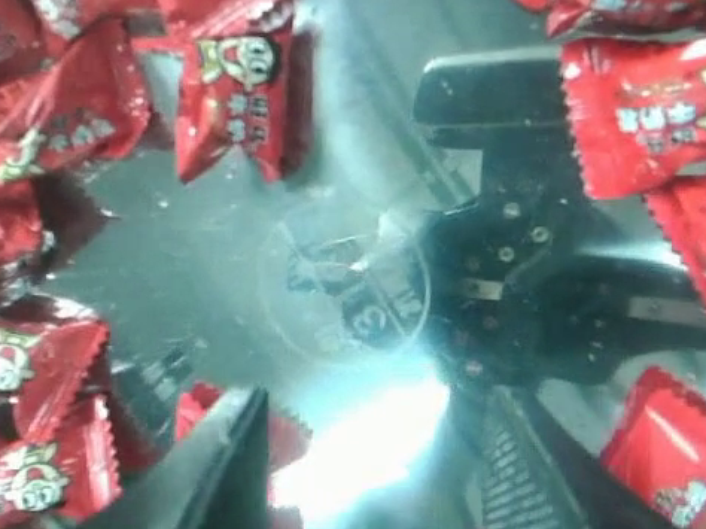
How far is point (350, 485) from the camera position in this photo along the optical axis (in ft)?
0.563

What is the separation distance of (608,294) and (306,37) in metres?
0.080

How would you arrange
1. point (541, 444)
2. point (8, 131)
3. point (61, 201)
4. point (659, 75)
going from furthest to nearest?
1. point (61, 201)
2. point (8, 131)
3. point (659, 75)
4. point (541, 444)

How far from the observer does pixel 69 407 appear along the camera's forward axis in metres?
0.174

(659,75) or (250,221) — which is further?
(250,221)

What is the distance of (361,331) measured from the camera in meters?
0.162

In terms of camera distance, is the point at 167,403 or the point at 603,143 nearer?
the point at 603,143

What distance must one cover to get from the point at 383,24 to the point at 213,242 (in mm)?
60

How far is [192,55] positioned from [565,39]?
0.225 feet

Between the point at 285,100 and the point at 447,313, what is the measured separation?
0.056 metres

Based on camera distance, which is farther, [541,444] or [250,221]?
[250,221]

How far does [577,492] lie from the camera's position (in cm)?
8.4

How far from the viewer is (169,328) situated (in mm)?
173

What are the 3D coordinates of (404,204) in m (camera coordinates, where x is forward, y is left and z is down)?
(0.152, -0.011, -0.012)

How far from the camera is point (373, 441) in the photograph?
168 millimetres

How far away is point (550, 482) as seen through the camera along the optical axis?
8.7cm

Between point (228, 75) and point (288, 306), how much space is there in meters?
0.054

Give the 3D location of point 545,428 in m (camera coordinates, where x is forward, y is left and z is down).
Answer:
(0.100, -0.026, 0.022)

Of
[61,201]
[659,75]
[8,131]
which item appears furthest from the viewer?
[61,201]

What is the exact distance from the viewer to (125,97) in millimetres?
156

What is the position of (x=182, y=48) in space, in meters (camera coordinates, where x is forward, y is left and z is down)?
(0.139, 0.032, -0.041)

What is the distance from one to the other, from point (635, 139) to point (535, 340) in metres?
0.047

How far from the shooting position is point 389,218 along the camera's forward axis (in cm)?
15.4
